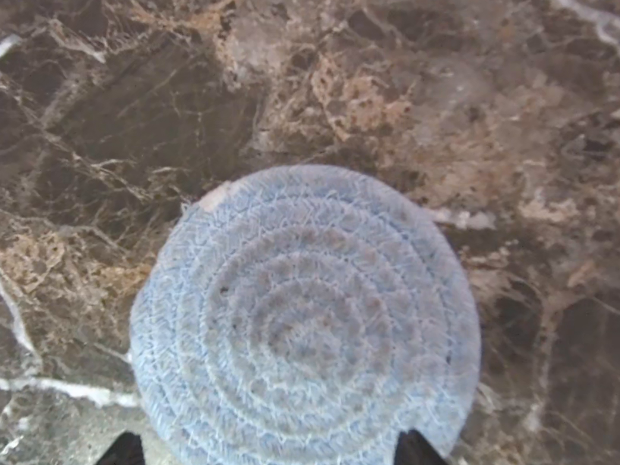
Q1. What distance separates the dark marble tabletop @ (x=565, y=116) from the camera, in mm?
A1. The dark marble tabletop @ (x=565, y=116) sits about 124 millimeters away.

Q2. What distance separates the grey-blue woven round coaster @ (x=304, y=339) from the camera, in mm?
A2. The grey-blue woven round coaster @ (x=304, y=339) sits about 126 millimeters away.

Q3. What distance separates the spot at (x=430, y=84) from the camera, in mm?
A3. The spot at (x=430, y=84) sits about 125 millimeters away.

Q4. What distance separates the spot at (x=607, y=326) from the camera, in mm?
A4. The spot at (x=607, y=326) sits about 126 millimeters away.

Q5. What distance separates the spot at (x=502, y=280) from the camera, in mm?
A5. The spot at (x=502, y=280) sits about 127 millimeters away.

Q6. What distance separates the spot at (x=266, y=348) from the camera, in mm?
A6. The spot at (x=266, y=348) sits about 127 millimeters away.

